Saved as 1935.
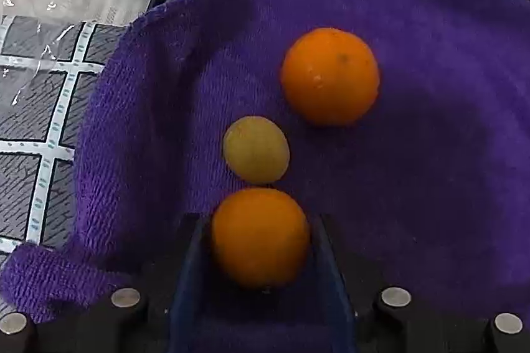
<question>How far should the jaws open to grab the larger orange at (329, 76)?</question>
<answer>Around 4.1 cm.</answer>
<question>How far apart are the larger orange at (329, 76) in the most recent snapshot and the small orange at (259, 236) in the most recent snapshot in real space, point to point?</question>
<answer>Around 6.8 cm.</answer>
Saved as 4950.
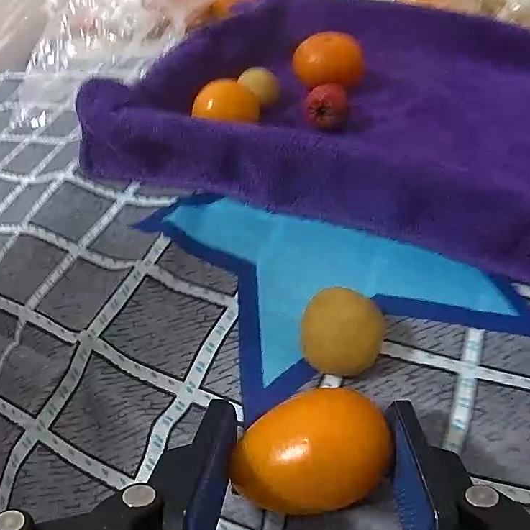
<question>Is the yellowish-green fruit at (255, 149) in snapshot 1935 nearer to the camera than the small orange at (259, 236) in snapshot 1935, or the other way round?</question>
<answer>The small orange.</answer>
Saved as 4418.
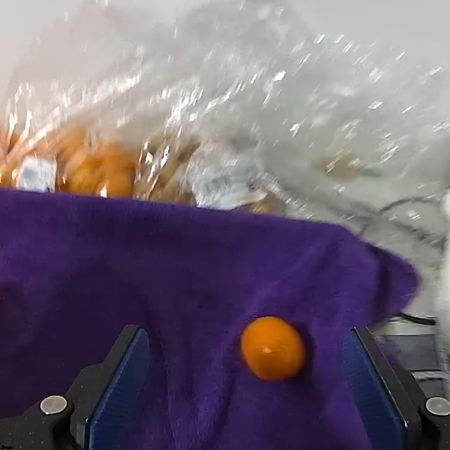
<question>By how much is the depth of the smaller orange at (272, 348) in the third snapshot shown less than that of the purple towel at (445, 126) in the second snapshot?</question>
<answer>3.3 cm.</answer>
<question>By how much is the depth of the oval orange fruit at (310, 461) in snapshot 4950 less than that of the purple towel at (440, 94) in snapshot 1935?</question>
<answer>9.5 cm.</answer>
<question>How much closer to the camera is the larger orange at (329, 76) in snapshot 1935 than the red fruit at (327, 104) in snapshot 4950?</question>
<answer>5.9 cm.</answer>
